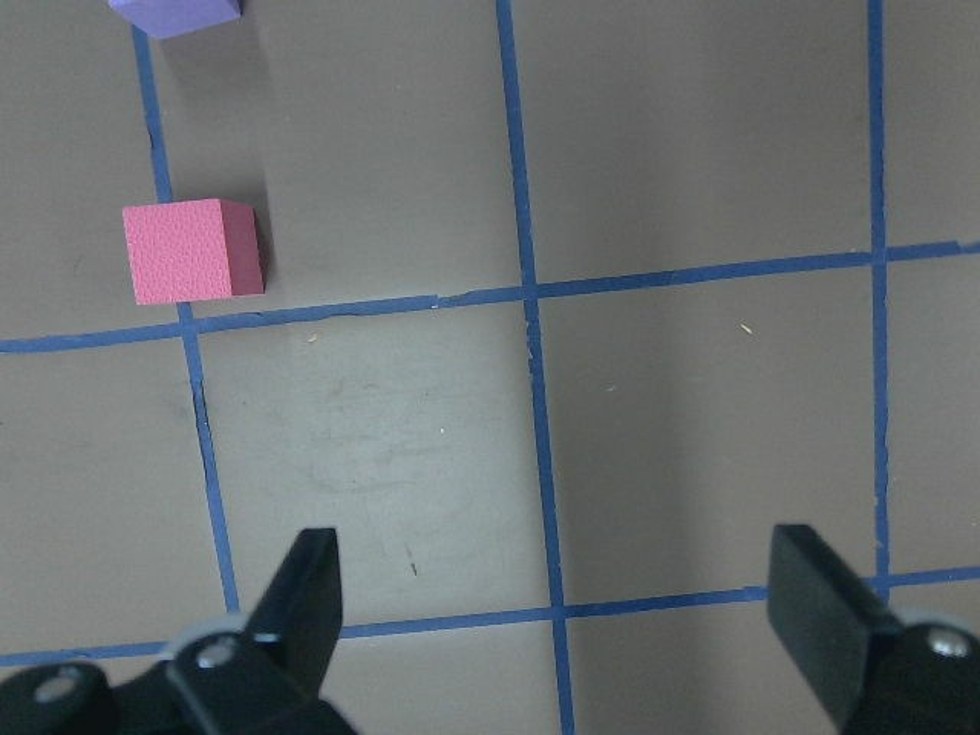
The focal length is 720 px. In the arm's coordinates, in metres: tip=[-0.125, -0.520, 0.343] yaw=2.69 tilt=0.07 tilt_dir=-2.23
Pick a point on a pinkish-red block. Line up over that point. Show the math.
Pinkish-red block: at (192, 253)
Going straight down, the gripper lands at: (523, 354)
Gap right in the image ≈ -0.200 m
Gap up in the image ≈ 0.073 m
Image right, in the arm's axes = (cos(yaw), sin(yaw)) = (cos(2.69), sin(2.69)) = (-0.900, 0.436)
Image up, in the arm's axes = (-sin(yaw), cos(yaw)) = (-0.436, -0.900)
Move = gap right × image right + gap up × image up = -0.200 × (-0.900, 0.436) + 0.073 × (-0.436, -0.900) = (0.148, -0.153) m
New position = tip + move = (-0.125, -0.520) + (0.148, -0.153) = (0.023, -0.673) m
Distance to move = √(0.148² + (-0.153)²) = 0.213 m
Already lined up (within 0.02 m)? 0.213 ≥ 0.02, so no
